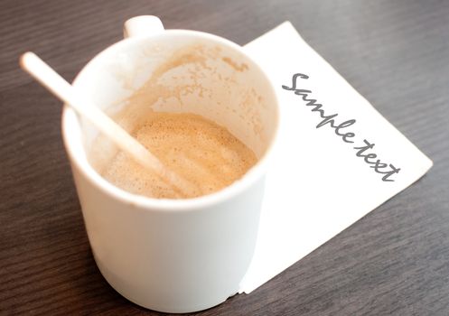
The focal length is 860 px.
1. Planning a pinch grasp on the mug rim: how wide is it (centimetres)?
~7.7 cm
2. Checking: how far is the white napkin from my camera right now (centimetres)?
~41.8 cm
3. Estimate depth: the mug rim. Measure in centimetres.
~30.7 cm
